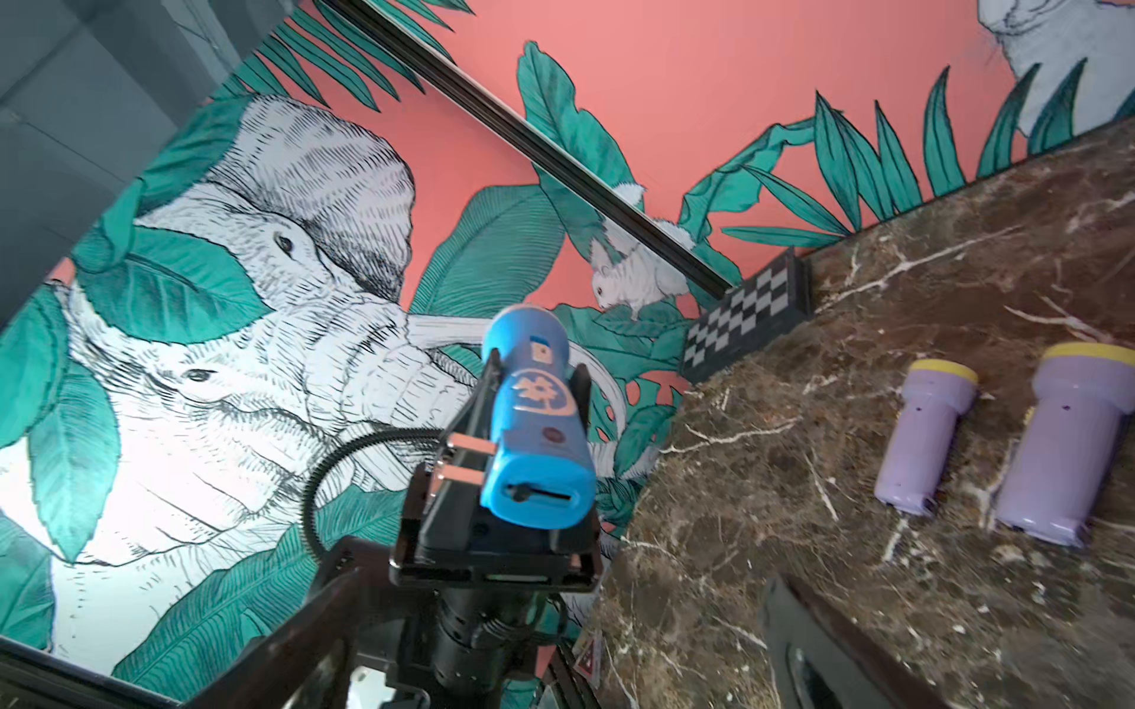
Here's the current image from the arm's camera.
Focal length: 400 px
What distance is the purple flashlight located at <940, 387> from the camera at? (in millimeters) About 331 millimetres
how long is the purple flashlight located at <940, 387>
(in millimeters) About 123 millimetres
